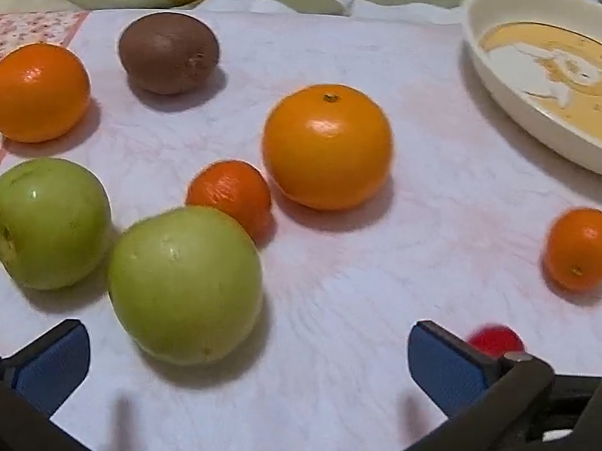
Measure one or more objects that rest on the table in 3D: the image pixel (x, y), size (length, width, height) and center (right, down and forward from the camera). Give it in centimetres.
- green apple: [185, 283]; [5.0, 4.3, 4.7]; [-3.8, 2.8, 17.9] cm
- orange fruit: [327, 148]; [5.2, 4.1, 4.6]; [1.1, -2.7, 22.6] cm

